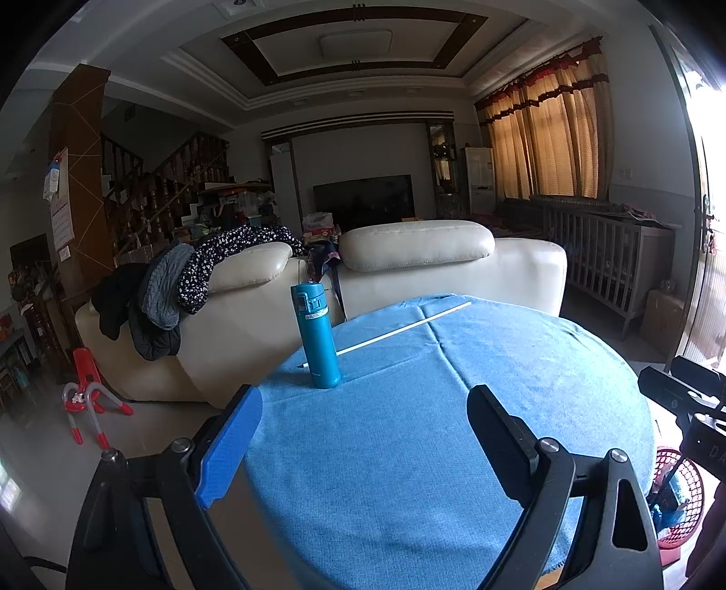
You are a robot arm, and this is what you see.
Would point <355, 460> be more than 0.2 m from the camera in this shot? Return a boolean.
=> True
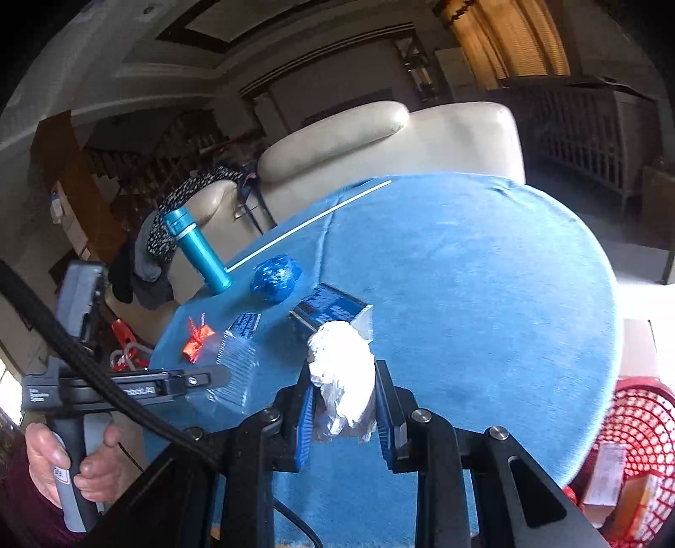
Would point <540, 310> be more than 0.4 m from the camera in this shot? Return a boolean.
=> False
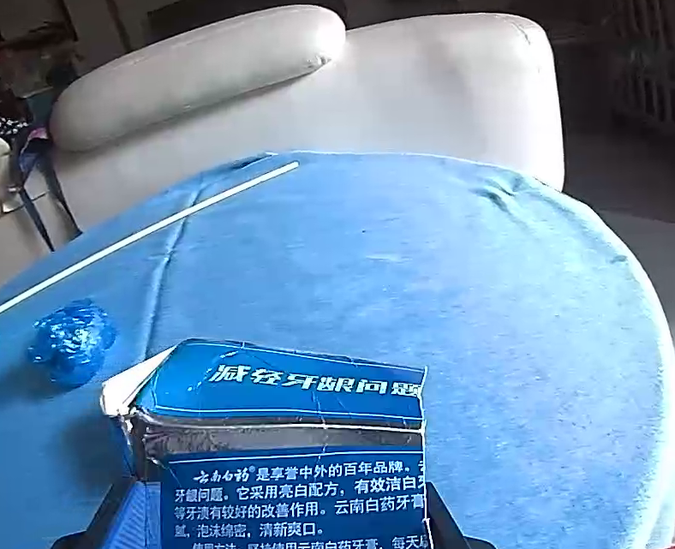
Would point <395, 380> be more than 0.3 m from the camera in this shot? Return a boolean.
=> False
